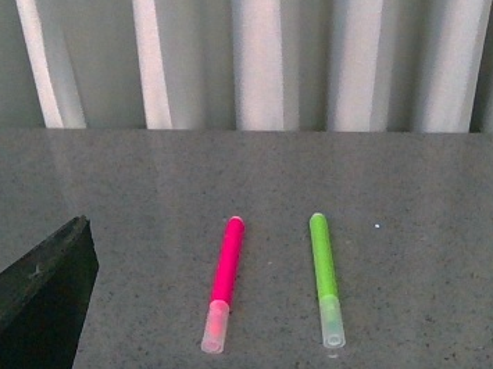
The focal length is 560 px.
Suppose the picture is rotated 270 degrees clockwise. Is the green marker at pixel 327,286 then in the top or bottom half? top
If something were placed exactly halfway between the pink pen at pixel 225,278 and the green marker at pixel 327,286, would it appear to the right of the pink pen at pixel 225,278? yes
